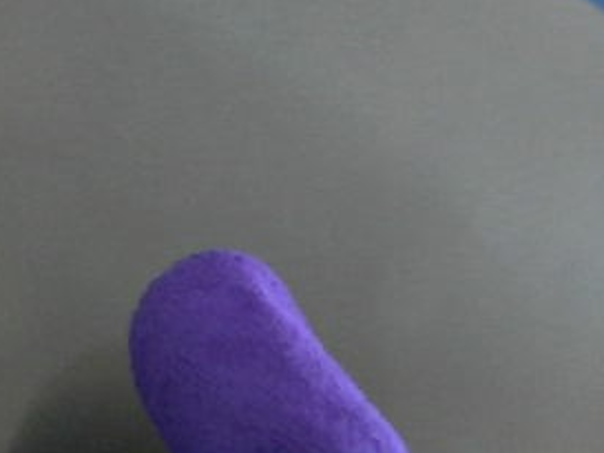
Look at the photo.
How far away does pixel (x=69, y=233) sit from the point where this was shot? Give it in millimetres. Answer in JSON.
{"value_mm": 287}
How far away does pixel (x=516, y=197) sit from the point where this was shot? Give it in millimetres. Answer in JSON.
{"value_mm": 322}
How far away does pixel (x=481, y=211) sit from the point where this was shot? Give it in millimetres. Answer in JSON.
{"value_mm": 319}
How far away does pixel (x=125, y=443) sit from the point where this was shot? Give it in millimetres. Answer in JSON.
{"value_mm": 287}
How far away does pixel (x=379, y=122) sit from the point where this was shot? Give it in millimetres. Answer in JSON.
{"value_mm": 311}
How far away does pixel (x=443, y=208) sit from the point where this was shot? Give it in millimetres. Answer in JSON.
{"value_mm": 316}
